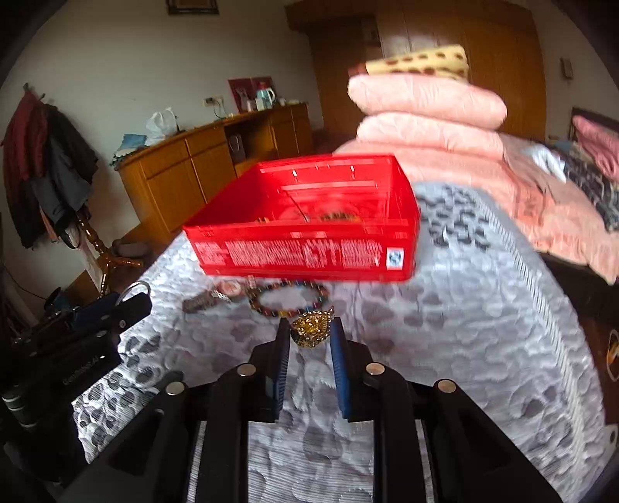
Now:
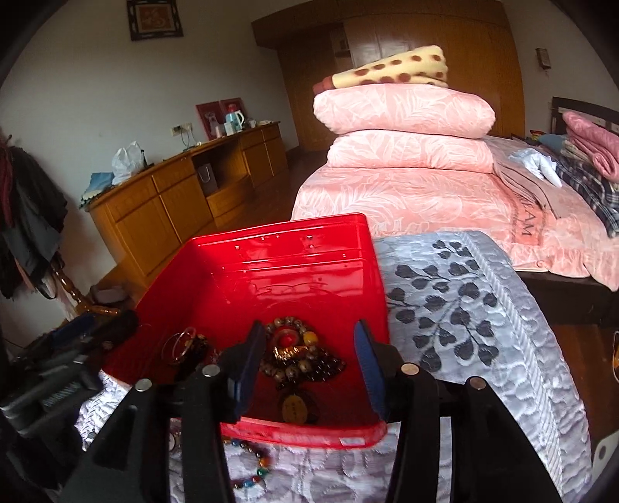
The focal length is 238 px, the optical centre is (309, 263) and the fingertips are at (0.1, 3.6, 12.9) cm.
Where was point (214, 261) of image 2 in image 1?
[270, 185]
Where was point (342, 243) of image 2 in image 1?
[376, 178]
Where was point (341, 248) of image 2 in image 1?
[375, 182]
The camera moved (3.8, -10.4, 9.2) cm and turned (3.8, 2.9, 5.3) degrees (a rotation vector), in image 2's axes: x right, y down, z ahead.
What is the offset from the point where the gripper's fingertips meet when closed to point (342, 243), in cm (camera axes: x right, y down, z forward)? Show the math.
Same point in image 1: (376, 178)
Lens distortion: too large to triangulate
Estimated depth ≈ 29.3 cm
Right of the camera = (x - centre x) · depth / focal length = (342 - 309) · 29.3 / 238 = 4.1 cm
Down from the camera = (y - centre y) · depth / focal length = (243 - 263) · 29.3 / 238 = -2.5 cm
From the fingertips = (right, down, depth) - fingertips = (4.1, -2.5, 29.3) - (0.1, 3.6, 12.9) = (4.0, -6.1, 16.4) cm
Would closing now pinch that exact spot? no
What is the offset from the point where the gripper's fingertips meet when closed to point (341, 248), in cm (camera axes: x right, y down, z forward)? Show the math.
Same point in image 1: (375, 182)
Lens distortion: too large to triangulate
Estimated depth ≈ 29.8 cm
Right of the camera = (x - centre x) · depth / focal length = (341 - 309) · 29.8 / 238 = 4.0 cm
Down from the camera = (y - centre y) · depth / focal length = (248 - 263) · 29.8 / 238 = -1.9 cm
From the fingertips = (right, down, depth) - fingertips = (4.0, -1.9, 29.8) - (0.1, 3.6, 12.9) = (3.9, -5.5, 16.9) cm
Would closing now pinch that exact spot? no
